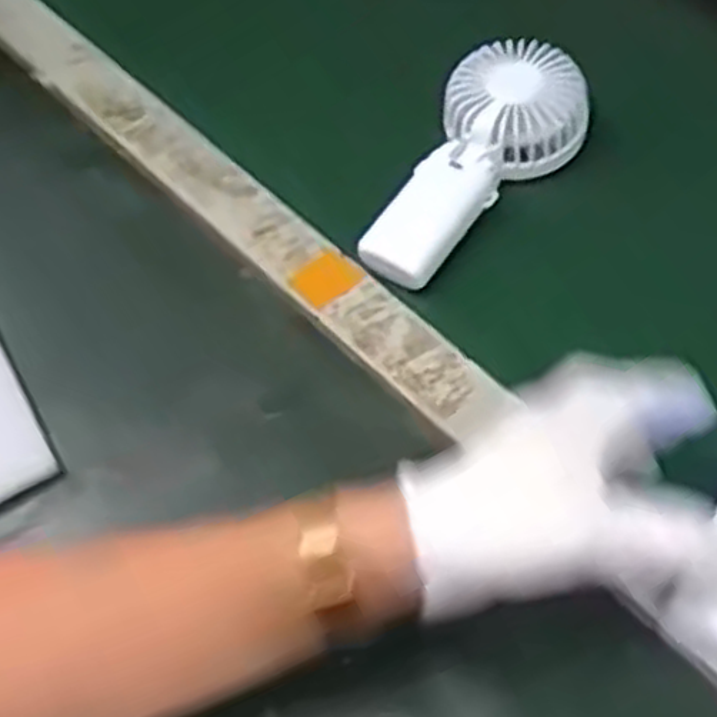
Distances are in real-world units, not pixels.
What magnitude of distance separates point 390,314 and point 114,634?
0.237 meters

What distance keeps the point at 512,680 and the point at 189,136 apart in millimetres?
398

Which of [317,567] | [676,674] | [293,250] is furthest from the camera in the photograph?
[293,250]

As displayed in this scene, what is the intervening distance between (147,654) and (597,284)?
36.9cm

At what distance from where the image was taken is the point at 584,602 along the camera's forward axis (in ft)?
1.383

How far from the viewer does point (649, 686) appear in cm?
41.9

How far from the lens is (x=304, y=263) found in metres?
0.579

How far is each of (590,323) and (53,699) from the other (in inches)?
15.69

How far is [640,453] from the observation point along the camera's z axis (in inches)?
16.07

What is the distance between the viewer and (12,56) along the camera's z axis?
2.289 feet

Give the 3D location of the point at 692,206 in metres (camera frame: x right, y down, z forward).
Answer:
(0.208, -0.095, 0.602)

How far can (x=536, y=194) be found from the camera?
59.9cm

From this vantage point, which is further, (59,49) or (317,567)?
(59,49)

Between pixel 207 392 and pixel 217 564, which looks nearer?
pixel 217 564

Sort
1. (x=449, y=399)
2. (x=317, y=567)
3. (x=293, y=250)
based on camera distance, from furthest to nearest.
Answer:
(x=293, y=250)
(x=449, y=399)
(x=317, y=567)

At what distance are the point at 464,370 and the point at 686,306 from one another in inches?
8.02

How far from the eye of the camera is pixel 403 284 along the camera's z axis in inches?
22.27

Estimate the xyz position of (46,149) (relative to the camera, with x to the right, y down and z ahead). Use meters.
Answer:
(-0.202, -0.137, 0.665)

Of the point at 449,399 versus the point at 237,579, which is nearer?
the point at 237,579

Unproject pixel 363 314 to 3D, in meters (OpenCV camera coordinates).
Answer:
(0.003, -0.024, 0.545)

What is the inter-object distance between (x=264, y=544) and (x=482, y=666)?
0.113 meters

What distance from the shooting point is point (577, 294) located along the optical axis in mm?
629

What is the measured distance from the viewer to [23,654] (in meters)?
0.371
